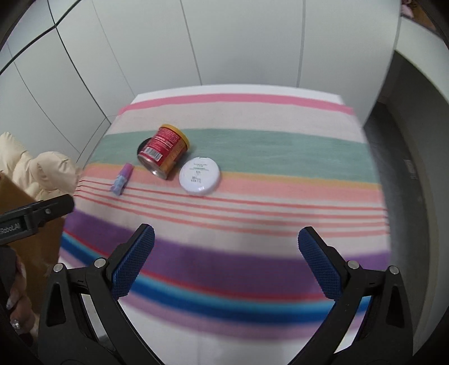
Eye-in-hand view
By my estimate, the red can at [164, 150] is 8.7 in from the camera.
A string stretched from the striped cloth at [281, 146] to the red can at [164, 150] would measure 6.8 in.
The breadth of the white round compact at [200, 176] is about 2.2 in.
Looking through the camera, the white round compact at [200, 176] is about 9.0 in away.
The pink-and-blue small tube at [121, 179] is at a depth of 9.8 in.
